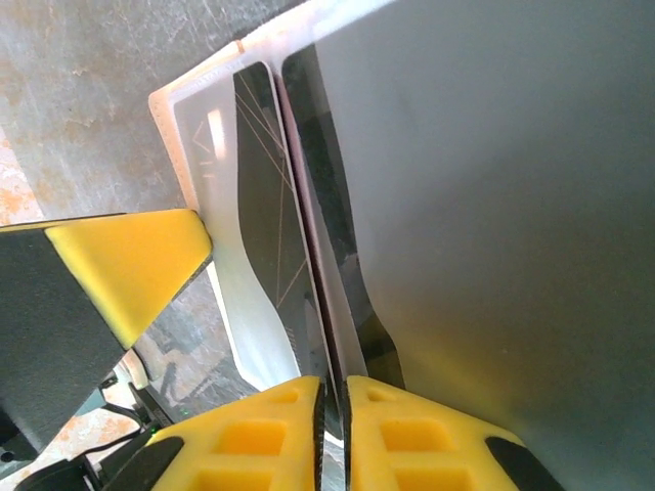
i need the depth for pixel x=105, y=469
364 mm
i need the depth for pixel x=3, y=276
88 mm
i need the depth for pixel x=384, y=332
81 mm
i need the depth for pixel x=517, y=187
55 mm
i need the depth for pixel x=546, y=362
62 mm
